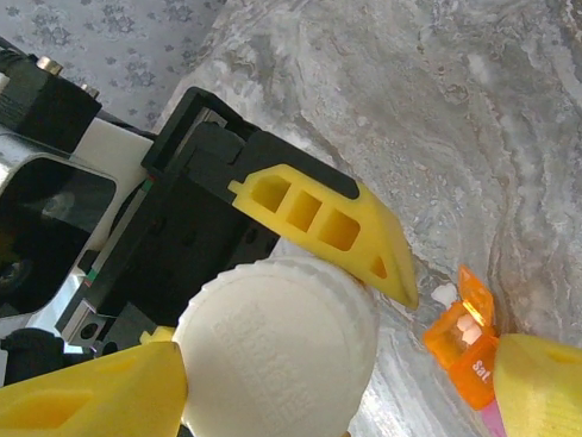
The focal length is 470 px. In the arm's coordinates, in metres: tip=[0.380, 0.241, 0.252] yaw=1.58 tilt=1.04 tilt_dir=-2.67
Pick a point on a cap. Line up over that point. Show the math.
Cap: at (275, 356)
Spot straight below the gripper: (338, 359)
Gap right in the image ≈ -0.008 m
Gap up in the image ≈ 0.000 m
Image right, in the arm's axes = (cos(yaw), sin(yaw)) = (cos(1.58), sin(1.58)) = (-0.009, 1.000)
Image up, in the arm's axes = (-sin(yaw), cos(yaw)) = (-1.000, -0.009)
Move = gap right × image right + gap up × image up = -0.008 × (-0.009, 1.000) + 0.000 × (-1.000, -0.009) = (0.000, -0.008) m
Target = tip + move = (0.380, 0.241) + (0.000, -0.008) = (0.380, 0.233) m
Length of the move = √(0.000² + (-0.008)²) = 0.008 m
Lined up already (within 0.02 m)? 0.008 < 0.02, so yes
